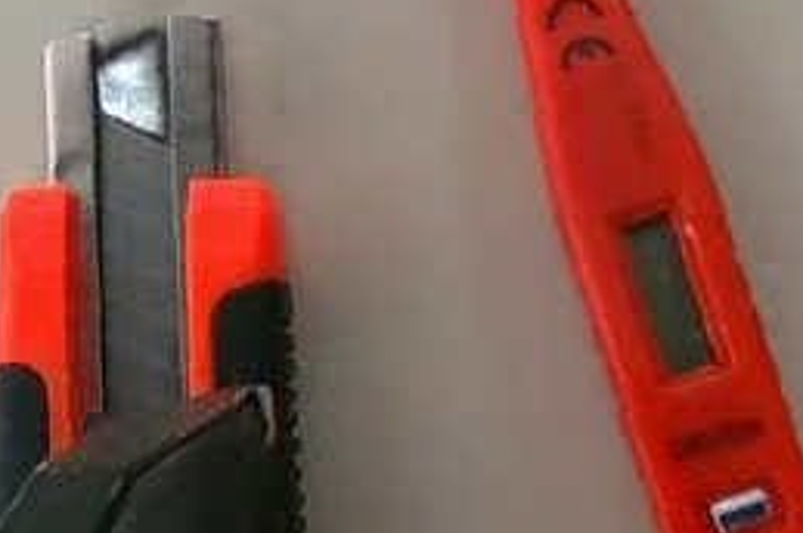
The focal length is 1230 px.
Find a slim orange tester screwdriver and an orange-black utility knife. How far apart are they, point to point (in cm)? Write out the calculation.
Slim orange tester screwdriver: pixel (646, 240), depth: about 13.2 cm
Orange-black utility knife: pixel (153, 330), depth: about 13.1 cm
Offset in the image plane: about 5.4 cm
Depth offset = 13.2 - 13.1 = 0.1 cm
Straight-line distance = sqrt(offset in the image plane^2 + depth offset^2) = sqrt(5.4^2 + 0.1^2) = 5.4 cm
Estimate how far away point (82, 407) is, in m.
0.127
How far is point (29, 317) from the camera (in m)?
0.126
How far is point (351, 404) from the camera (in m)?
0.137
